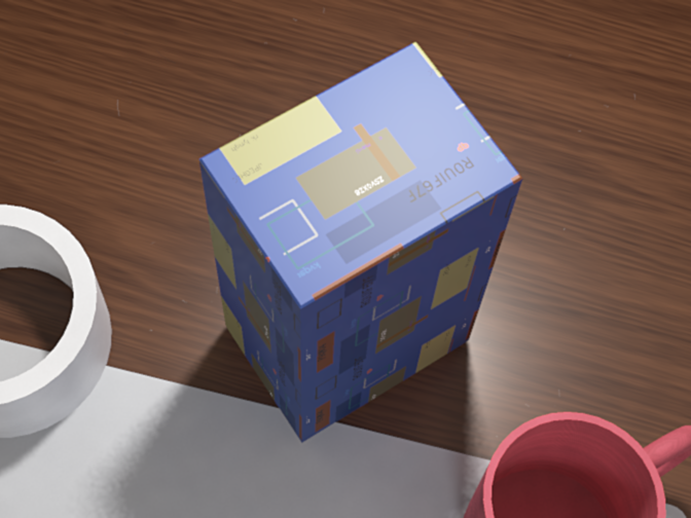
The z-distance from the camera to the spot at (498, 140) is 66.0 cm.
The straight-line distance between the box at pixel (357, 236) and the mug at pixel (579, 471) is 18.7 cm.
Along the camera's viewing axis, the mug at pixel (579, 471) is 57.0 cm out.
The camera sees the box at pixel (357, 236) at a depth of 44.8 cm.
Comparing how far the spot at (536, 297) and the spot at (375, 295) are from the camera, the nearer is the spot at (375, 295).
